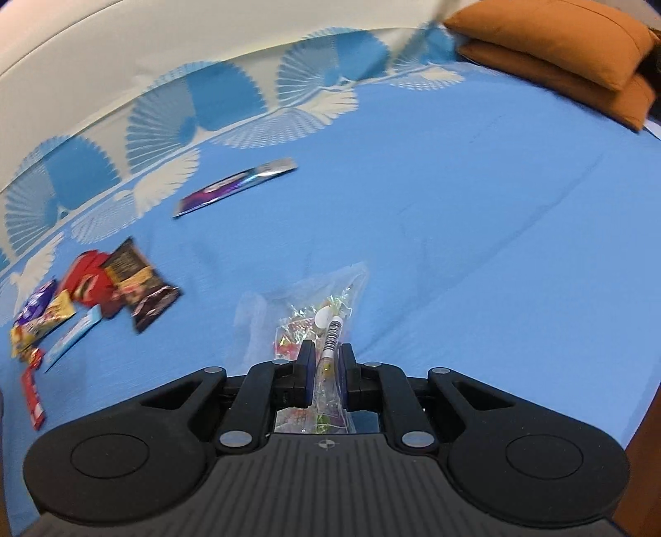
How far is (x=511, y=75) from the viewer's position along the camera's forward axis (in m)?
0.53

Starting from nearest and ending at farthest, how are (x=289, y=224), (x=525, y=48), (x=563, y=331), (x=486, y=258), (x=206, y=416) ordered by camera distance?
(x=206, y=416), (x=563, y=331), (x=486, y=258), (x=289, y=224), (x=525, y=48)

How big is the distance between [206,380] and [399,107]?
0.48 m

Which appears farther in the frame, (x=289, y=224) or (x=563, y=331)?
(x=289, y=224)

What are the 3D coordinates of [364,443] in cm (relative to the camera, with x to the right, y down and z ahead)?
(0.7, 3.3, 5.6)

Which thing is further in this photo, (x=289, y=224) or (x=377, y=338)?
(x=289, y=224)

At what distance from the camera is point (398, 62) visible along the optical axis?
21.96 inches

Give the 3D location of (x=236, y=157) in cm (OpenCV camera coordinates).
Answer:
(-13.3, -17.2, 40.9)

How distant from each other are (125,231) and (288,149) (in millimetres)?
249

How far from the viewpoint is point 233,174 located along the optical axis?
1.228ft

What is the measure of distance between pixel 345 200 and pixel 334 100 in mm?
302

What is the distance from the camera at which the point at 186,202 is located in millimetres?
355

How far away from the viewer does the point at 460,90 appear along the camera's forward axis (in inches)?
18.22

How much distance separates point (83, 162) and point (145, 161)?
121 mm

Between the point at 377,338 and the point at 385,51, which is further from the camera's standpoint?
the point at 385,51

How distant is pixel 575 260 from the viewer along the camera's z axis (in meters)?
0.20

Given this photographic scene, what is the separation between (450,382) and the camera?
0.08 metres

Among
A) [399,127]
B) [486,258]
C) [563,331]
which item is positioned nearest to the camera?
[563,331]

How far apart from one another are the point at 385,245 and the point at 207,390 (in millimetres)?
196

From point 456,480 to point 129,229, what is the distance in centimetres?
43.3

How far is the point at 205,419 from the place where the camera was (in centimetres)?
6.8

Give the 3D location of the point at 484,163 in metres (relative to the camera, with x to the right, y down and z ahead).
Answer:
(0.174, -0.126, 0.297)

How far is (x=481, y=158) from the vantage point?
305 mm
